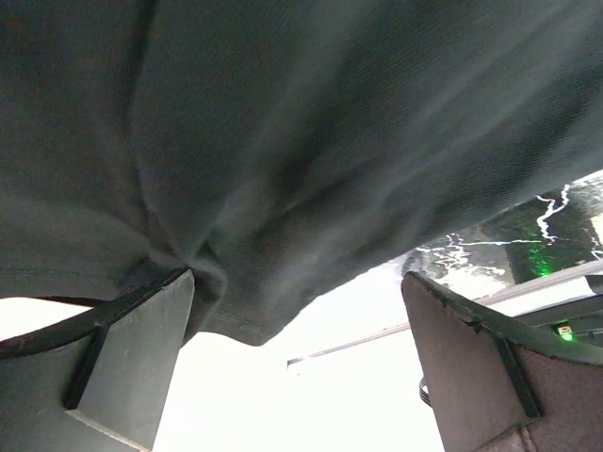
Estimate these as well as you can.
Which is closer: the spot at <392, 317>, the spot at <534, 234>?

the spot at <534, 234>

distance from the spot at <560, 102> to the spot at <392, 317>?

around 19.9 centimetres

How far away from the viewer does the spot at <140, 309> sit?

around 9.9 centimetres

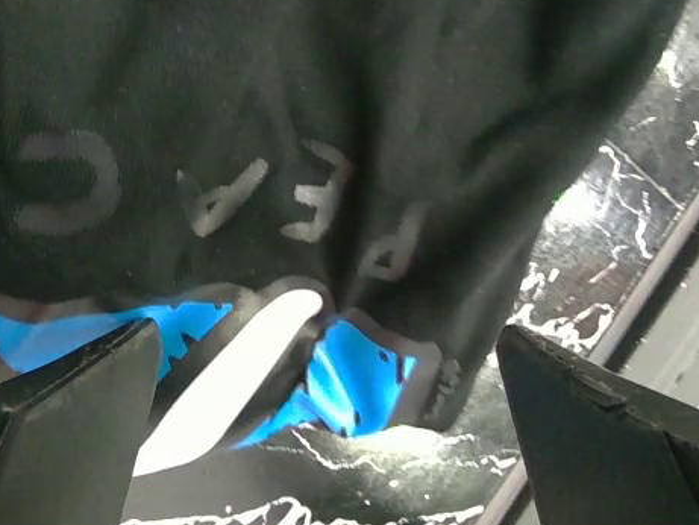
Which is closer: the spot at <463, 387>, the spot at <557, 375>?

the spot at <557, 375>

distance from the spot at <0, 15> to the spot at <87, 521>?

around 8.9 centimetres

How far away from the viewer does the spot at <0, 15> sit?

around 9.7 centimetres

